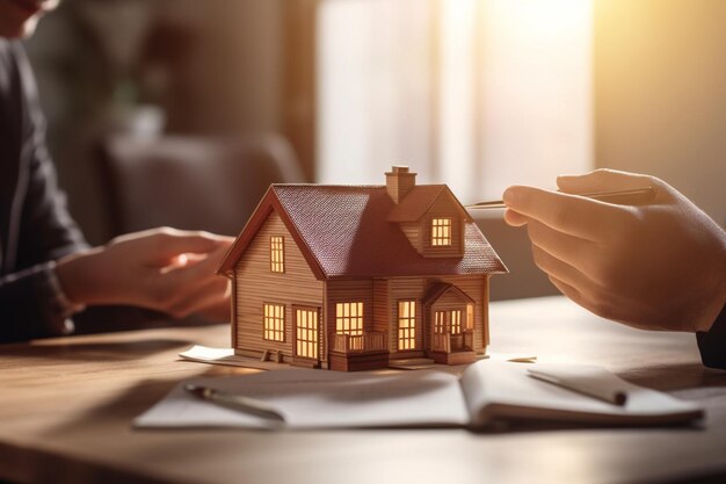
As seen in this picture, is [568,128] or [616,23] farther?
[568,128]

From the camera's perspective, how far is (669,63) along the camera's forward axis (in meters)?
2.12

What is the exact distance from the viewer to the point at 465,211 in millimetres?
1084

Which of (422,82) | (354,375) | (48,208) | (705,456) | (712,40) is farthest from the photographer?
(422,82)

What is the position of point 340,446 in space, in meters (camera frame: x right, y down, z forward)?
(-0.02, 0.14, 0.69)

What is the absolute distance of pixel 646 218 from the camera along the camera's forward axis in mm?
1043

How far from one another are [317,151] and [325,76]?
1.09 feet

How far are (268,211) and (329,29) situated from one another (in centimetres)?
334

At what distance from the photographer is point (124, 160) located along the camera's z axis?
7.55 ft

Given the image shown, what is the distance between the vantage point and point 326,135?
434cm

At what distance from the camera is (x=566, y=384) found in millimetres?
854

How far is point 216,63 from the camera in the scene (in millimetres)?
4867

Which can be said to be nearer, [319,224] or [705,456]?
[705,456]

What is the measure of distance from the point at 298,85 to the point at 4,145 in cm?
248

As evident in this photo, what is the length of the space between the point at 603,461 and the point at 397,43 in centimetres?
338

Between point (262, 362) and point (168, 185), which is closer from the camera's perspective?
point (262, 362)

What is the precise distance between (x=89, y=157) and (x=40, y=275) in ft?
2.84

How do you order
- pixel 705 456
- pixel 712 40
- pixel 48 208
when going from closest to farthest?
1. pixel 705 456
2. pixel 712 40
3. pixel 48 208

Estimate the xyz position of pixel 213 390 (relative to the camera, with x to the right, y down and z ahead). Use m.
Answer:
(-0.12, 0.12, 0.83)

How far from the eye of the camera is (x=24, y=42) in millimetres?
4617

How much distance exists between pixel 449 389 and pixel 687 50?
1.34 meters

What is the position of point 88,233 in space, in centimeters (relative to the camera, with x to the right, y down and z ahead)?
(-133, -4, 480)

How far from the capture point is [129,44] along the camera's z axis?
192 inches
